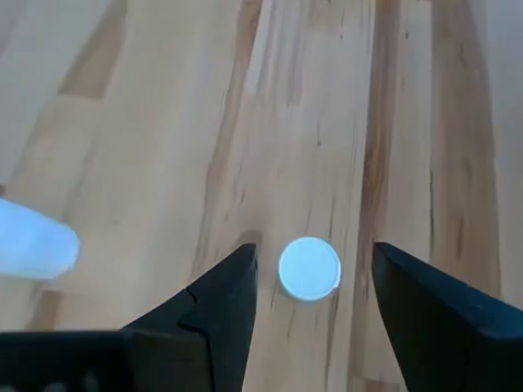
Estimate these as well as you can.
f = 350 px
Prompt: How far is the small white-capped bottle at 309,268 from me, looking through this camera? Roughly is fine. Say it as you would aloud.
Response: fifteen centimetres

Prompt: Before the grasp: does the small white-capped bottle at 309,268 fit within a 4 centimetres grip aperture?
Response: yes

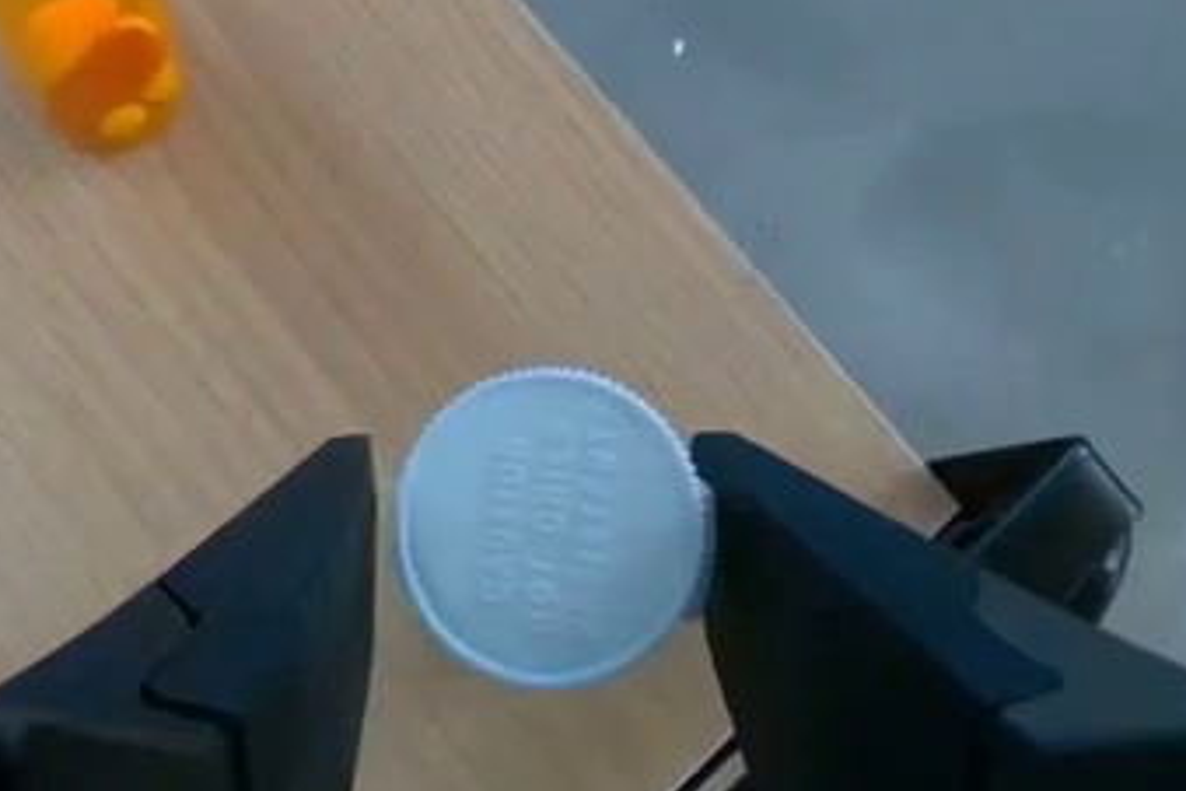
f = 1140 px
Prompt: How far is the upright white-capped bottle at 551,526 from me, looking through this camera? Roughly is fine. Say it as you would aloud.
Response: nine centimetres

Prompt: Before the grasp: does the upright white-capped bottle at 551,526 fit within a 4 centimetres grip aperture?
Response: yes

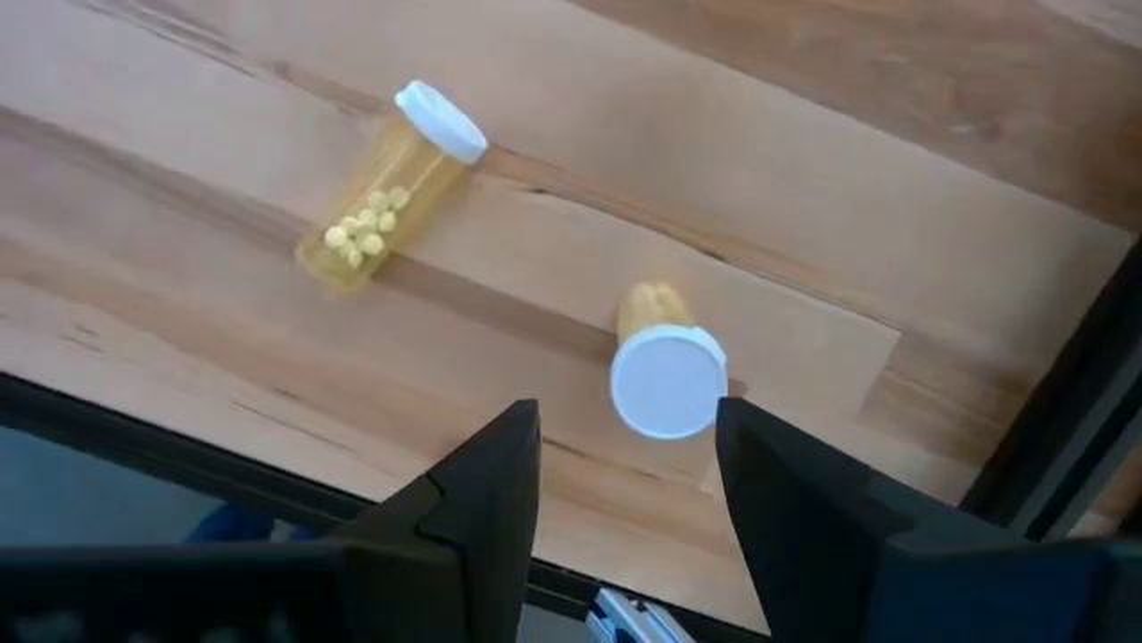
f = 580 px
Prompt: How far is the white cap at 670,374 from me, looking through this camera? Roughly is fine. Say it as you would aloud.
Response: thirteen centimetres

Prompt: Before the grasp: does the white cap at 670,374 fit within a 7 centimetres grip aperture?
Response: yes

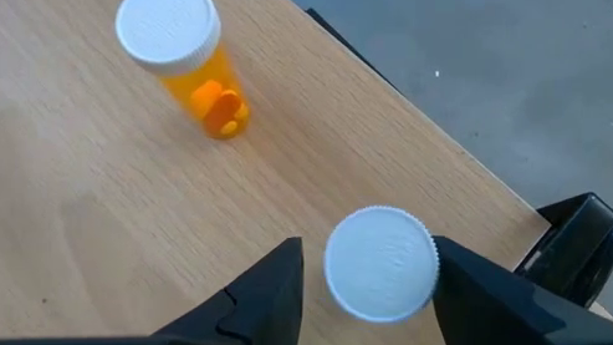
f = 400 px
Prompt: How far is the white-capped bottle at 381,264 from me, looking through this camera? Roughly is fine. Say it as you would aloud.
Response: nine centimetres

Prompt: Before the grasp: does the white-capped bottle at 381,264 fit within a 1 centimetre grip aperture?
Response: no

